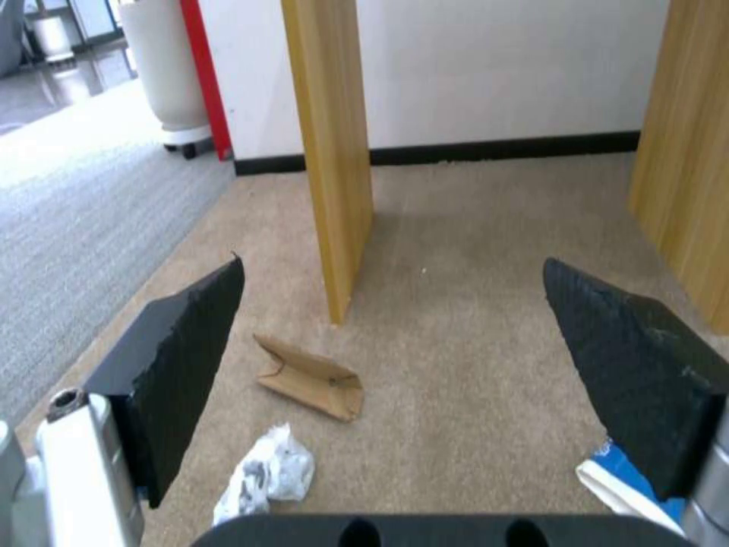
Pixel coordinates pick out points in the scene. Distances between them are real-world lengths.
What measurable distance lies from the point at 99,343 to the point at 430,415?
2.478 ft

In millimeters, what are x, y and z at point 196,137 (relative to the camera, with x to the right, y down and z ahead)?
(-737, -443, 1593)

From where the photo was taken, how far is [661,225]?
30.21 inches

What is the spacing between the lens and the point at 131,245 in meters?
1.142

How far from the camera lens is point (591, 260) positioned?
2.571ft

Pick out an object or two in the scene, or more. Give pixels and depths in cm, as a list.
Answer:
- cardboard (310, 375): 64.7 cm

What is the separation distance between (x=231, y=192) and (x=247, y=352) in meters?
0.704

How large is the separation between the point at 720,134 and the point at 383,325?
627 millimetres

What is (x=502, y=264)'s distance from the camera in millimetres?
816

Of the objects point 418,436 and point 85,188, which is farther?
point 85,188

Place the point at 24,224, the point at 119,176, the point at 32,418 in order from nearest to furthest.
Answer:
the point at 32,418
the point at 24,224
the point at 119,176

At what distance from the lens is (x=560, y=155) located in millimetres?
1143

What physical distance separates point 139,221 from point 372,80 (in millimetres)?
878

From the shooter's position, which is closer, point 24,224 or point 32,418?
point 32,418

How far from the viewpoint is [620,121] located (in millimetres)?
1081

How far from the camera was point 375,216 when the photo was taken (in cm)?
103.8

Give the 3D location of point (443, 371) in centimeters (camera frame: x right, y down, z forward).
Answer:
(13.9, 13.0, 64.0)

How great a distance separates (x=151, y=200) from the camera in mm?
1370
